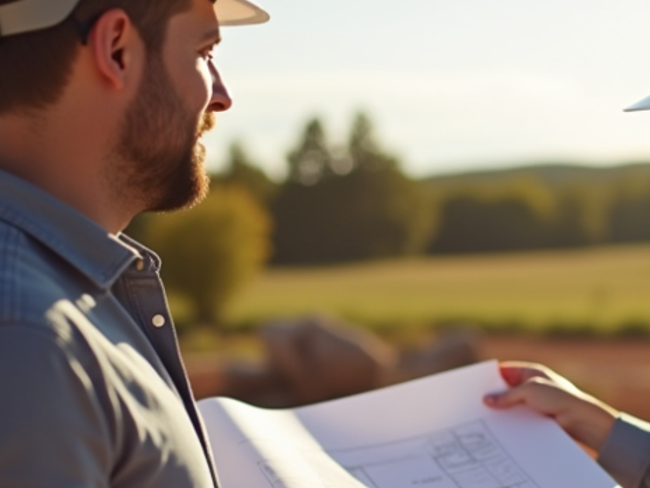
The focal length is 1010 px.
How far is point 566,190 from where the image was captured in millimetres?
59528

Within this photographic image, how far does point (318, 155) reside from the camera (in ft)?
175

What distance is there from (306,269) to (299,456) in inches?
1693

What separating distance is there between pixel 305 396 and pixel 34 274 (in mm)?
11280

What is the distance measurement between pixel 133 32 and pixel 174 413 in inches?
25.1

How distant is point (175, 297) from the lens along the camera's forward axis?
70.3 ft

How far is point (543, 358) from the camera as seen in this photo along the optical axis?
1758cm

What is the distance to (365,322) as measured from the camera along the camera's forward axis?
23831 mm

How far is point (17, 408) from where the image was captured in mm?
1315

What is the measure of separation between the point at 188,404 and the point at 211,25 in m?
0.68

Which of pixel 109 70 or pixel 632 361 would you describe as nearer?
pixel 109 70

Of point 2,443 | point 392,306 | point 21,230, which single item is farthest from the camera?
point 392,306

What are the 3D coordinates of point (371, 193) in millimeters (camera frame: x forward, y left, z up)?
(50692, -2378, 2504)

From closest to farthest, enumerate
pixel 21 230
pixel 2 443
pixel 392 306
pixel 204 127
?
pixel 2 443
pixel 21 230
pixel 204 127
pixel 392 306

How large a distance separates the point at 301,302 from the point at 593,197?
34313 mm

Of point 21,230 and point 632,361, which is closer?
point 21,230

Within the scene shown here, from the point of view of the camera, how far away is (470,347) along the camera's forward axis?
13021 millimetres

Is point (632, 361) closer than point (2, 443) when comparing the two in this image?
No

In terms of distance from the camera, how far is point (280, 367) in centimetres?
1279

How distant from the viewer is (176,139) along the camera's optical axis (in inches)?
70.9

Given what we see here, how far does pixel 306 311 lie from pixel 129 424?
23.3 m

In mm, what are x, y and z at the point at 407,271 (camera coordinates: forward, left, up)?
(41109, -3402, -1145)

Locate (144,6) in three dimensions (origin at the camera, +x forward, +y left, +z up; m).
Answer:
(1.77, 0.29, 0.40)
